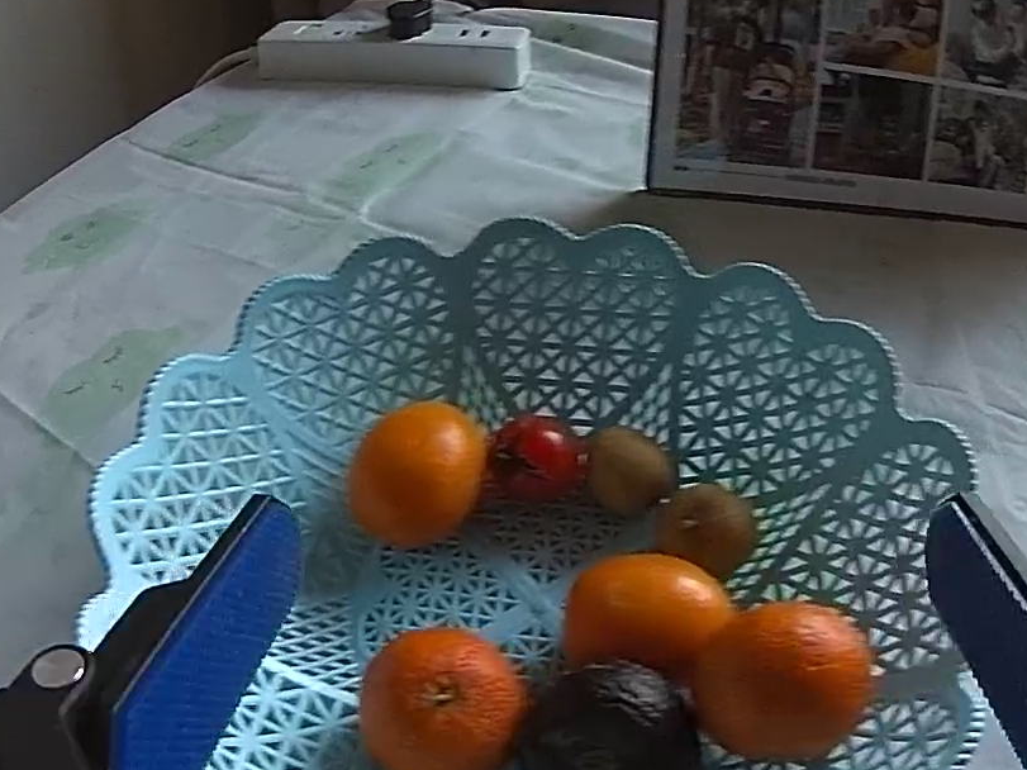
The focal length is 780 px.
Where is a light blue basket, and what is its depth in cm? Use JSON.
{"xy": [766, 395], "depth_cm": 23.5}
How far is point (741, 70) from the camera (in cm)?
36.8
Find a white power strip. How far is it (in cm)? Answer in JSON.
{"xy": [351, 52], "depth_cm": 47.8}
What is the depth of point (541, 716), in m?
0.147
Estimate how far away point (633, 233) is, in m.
0.252
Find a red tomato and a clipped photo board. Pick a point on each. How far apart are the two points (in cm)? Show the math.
Red tomato: pixel (535, 452), depth ≈ 21.4 cm
Clipped photo board: pixel (844, 70), depth ≈ 36.7 cm
Offset in the image plane ≈ 20.7 cm
Depth offset = 36.7 - 21.4 = 15.3 cm
Total distance = sqrt(offset in the image plane^2 + depth offset^2) = sqrt(20.7^2 + 15.3^2) = 25.7 cm
